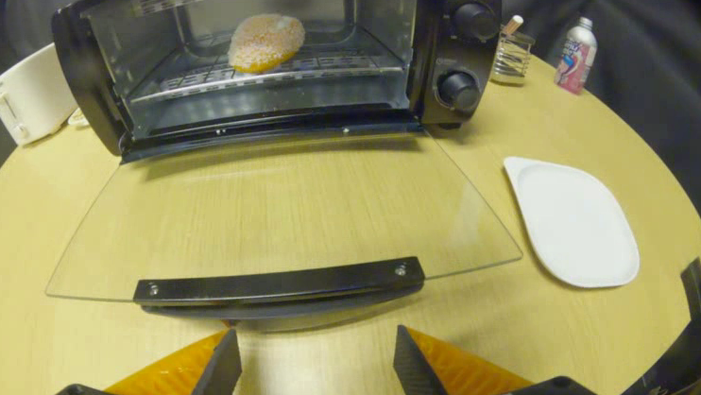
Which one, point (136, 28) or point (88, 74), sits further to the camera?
point (136, 28)

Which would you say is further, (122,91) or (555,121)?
(555,121)

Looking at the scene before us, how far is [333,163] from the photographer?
248 mm

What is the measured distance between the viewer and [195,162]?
0.785 feet

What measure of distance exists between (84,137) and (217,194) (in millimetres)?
251

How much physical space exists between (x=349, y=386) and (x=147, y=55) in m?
0.346

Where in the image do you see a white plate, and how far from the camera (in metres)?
(572, 221), 0.212 metres

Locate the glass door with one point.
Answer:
[274, 207]

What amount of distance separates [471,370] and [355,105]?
8.78 inches

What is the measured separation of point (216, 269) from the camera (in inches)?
6.64

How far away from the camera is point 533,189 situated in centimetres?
23.8

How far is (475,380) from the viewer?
0.278 ft

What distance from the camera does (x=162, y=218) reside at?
19.3 centimetres

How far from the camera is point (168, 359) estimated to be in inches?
3.57

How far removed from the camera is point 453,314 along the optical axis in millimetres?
161

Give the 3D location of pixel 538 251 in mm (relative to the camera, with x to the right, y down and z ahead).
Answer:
(134, 40, 187)

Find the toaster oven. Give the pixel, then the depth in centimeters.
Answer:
[461,56], 20.6 centimeters

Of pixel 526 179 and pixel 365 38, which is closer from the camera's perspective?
pixel 526 179

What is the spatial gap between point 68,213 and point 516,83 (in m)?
0.636

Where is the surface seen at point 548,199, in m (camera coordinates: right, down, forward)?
(0.173, -0.001, 0.230)
